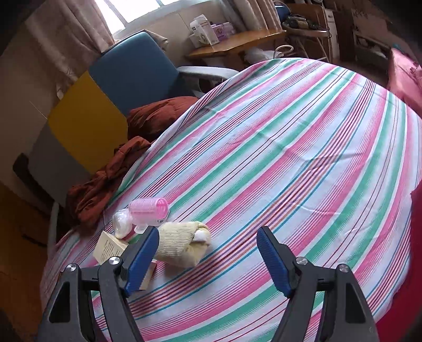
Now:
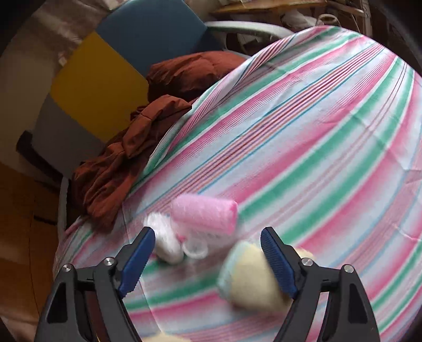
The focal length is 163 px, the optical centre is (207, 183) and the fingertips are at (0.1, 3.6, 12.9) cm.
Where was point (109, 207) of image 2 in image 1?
[94, 213]
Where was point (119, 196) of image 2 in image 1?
[101, 206]
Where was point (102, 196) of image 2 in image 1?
[89, 206]
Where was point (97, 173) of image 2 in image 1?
[87, 189]
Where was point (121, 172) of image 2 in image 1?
[103, 190]
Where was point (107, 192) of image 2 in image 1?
[93, 203]
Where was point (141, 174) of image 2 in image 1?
[117, 191]
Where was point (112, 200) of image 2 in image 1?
[96, 208]
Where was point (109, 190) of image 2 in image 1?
[95, 202]
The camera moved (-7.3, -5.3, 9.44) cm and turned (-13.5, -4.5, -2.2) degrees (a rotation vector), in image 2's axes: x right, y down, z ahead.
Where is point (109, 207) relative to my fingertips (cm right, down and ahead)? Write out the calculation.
In image 1: (94, 213)
Lens distortion: too large to triangulate
Depth by eye ~ 22.3 cm
Right of the camera ~ -15.6 cm
Down from the camera ~ 3.8 cm
Offset = (right, down, depth) - fingertips = (-15.6, 3.8, 22.3) - (0.1, 3.6, 12.9) = (-15.7, 0.2, 9.4) cm
Would closing now pinch that exact spot? no
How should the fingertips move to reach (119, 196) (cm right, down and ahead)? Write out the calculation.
In image 1: (101, 206)
Lens distortion: too large to triangulate
Depth by eye ~ 22.8 cm
Right of the camera ~ -13.7 cm
Down from the camera ~ 2.0 cm
Offset = (right, down, depth) - fingertips = (-13.7, 2.0, 22.8) - (0.1, 3.6, 12.9) = (-13.8, -1.6, 9.9) cm
Would closing now pinch that exact spot? no
